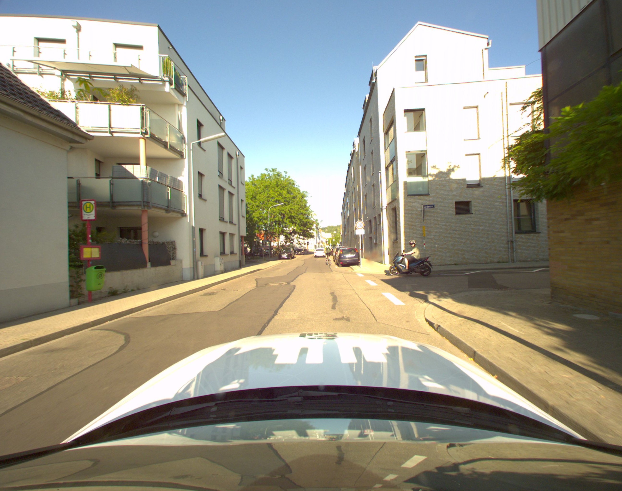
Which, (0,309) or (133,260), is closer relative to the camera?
(0,309)

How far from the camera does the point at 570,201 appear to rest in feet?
15.0

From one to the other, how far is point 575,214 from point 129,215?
15.7 m

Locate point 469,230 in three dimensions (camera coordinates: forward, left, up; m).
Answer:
(13.97, -9.23, 0.82)

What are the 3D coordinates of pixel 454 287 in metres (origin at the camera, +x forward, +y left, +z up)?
(7.50, -4.48, -1.38)

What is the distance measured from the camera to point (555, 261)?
4.89 m

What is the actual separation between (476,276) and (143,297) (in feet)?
39.4

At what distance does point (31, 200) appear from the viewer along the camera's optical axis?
5670 mm

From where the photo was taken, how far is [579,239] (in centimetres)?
442

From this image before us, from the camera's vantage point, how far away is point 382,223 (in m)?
17.5

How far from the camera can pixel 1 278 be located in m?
5.11

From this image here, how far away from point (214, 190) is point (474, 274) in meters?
15.0

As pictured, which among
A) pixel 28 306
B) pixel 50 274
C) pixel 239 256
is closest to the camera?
pixel 28 306

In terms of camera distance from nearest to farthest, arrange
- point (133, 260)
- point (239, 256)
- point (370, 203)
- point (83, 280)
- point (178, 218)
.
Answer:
point (83, 280) → point (133, 260) → point (178, 218) → point (239, 256) → point (370, 203)

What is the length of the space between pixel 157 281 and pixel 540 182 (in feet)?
42.1

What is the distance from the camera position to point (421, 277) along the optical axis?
10.3 meters

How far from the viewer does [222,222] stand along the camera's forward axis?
1610cm

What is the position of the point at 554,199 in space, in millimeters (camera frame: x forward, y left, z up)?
(4663, -4797, 884)

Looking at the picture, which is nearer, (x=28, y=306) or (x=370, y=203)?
(x=28, y=306)

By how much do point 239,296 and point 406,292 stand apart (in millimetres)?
5126

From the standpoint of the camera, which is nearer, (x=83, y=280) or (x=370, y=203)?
(x=83, y=280)

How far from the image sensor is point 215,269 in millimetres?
14482

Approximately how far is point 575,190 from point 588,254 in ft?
4.01
